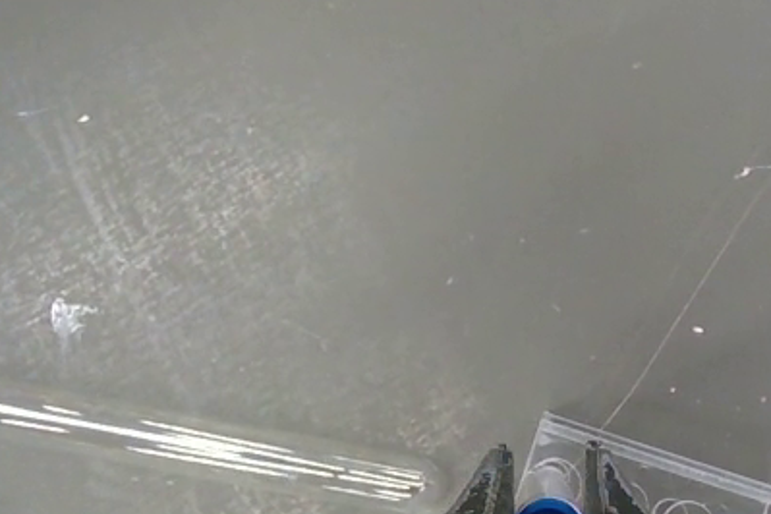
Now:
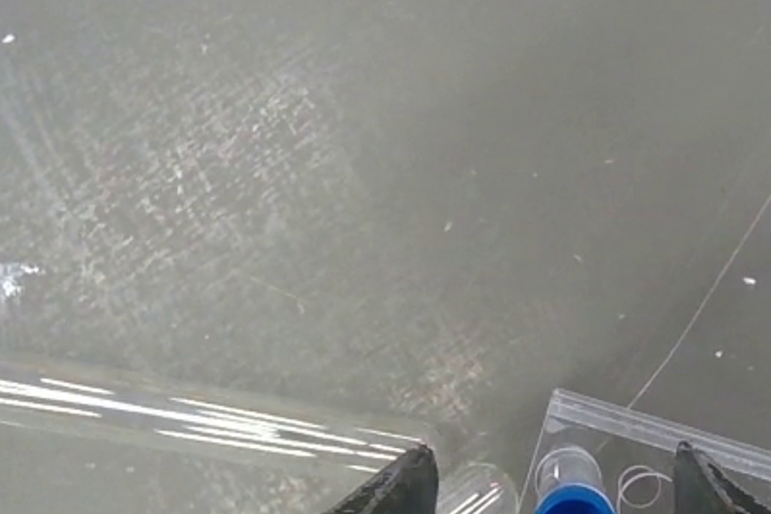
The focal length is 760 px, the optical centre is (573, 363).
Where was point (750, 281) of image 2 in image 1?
[699, 330]
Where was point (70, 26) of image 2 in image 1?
[137, 109]
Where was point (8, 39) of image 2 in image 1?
[84, 119]
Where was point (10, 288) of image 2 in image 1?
[73, 326]
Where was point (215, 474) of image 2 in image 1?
[244, 487]
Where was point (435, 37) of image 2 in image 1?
[443, 127]
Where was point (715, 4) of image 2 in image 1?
[671, 107]
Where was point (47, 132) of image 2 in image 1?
[112, 195]
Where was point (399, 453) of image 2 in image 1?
[404, 470]
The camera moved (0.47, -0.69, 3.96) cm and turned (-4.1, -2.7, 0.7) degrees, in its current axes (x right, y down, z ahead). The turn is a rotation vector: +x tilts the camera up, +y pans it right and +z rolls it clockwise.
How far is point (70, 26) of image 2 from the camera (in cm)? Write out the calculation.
In image 1: (137, 109)
Lens distortion: too large to triangulate
Depth ≈ 19.6 cm
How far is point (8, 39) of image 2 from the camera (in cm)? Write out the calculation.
In image 1: (84, 119)
Lens distortion: too large to triangulate
Depth ≈ 19.6 cm
